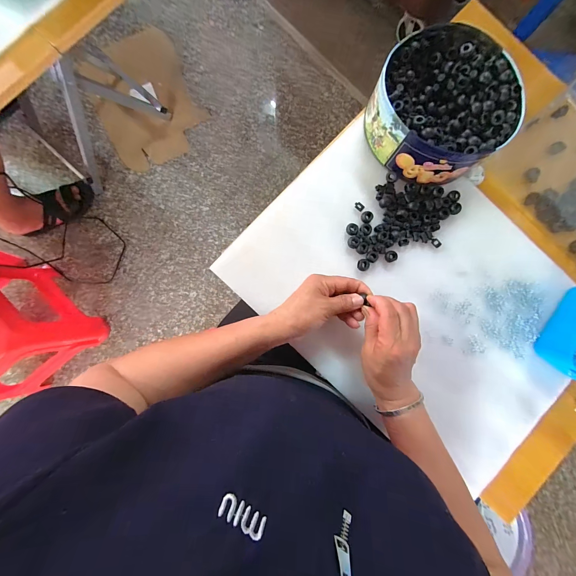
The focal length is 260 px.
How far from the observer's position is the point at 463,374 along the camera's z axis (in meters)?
0.394

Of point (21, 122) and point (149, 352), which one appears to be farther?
point (21, 122)

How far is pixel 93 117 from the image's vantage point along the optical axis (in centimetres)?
90.7

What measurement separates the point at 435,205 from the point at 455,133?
97 mm

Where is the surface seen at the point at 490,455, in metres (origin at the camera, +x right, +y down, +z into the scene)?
(0.302, 0.250, 0.390)

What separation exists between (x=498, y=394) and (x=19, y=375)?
125.1 centimetres

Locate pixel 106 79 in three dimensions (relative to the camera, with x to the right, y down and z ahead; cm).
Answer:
(-52.9, -60.8, 76.4)

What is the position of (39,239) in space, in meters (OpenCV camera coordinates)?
(-0.823, -0.161, 0.868)

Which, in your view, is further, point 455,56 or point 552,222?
point 552,222

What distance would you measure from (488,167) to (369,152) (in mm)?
192

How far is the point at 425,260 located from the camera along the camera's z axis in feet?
1.308

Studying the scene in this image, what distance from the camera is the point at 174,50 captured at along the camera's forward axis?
85.4 centimetres

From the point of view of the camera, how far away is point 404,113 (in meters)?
0.351

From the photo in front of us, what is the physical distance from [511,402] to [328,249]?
1.186 ft

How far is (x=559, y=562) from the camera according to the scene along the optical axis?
2.874 feet

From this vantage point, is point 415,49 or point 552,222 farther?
point 552,222

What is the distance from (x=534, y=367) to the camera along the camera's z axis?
1.304 feet

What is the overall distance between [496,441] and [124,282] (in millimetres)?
1010

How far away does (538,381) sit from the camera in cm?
39.9

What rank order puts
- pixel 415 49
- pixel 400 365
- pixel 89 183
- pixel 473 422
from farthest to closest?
pixel 89 183 → pixel 473 422 → pixel 415 49 → pixel 400 365

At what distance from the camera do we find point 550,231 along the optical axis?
40.8 centimetres

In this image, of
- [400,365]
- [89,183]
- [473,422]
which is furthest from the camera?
[89,183]

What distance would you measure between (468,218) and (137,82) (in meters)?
0.997
